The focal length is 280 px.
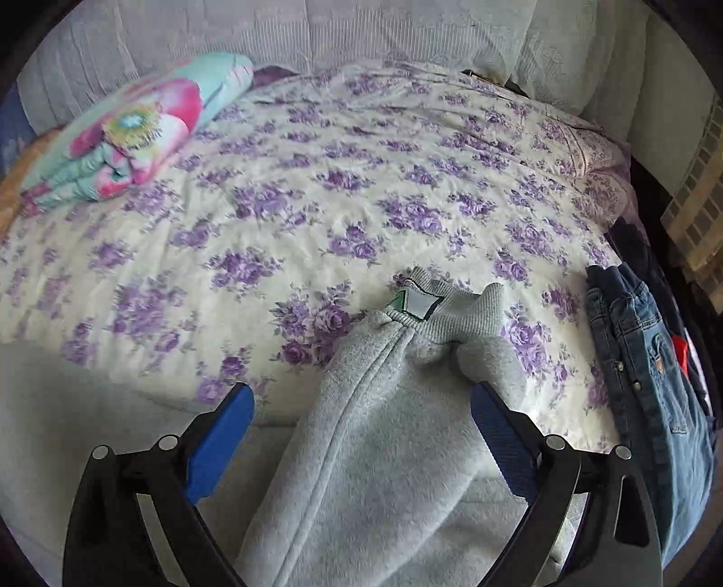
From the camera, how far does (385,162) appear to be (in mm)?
342

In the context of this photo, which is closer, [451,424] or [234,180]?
[451,424]

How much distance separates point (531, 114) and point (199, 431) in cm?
70.4

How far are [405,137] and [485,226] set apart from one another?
0.222 metres

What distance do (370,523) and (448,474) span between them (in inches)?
1.89

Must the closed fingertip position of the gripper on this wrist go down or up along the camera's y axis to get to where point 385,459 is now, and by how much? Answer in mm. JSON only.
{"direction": "down", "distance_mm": 46}

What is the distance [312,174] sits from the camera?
0.302m

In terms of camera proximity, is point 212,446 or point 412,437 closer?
point 212,446

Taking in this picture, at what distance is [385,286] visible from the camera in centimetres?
22.1

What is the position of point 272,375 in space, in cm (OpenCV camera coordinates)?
(-6.0, 4.5, 17.4)

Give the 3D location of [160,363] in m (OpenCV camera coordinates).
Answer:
(-0.149, 0.041, 0.162)

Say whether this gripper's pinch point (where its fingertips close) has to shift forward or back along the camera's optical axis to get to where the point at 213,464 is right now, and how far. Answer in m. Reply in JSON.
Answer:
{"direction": "back", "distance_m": 0.061}

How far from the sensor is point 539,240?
0.298 metres

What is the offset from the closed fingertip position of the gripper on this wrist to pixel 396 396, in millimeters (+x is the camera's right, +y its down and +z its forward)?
(18, 16, 31)

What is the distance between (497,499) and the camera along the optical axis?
0.432 feet

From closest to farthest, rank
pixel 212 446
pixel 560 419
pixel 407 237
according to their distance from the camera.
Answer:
pixel 212 446
pixel 560 419
pixel 407 237

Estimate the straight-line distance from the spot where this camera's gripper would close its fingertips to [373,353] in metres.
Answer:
0.030

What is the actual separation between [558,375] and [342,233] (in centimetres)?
23.6

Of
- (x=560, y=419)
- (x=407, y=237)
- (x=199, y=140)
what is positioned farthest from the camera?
(x=199, y=140)

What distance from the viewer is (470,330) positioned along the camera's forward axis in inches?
6.88

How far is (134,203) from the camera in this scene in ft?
0.763

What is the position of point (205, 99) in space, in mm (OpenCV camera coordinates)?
(-262, -346, 307)

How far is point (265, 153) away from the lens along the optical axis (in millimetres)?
328

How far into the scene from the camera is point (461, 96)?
39.9 centimetres

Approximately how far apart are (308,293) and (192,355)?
0.100 m

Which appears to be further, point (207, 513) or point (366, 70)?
point (366, 70)

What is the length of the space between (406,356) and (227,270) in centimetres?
16.0
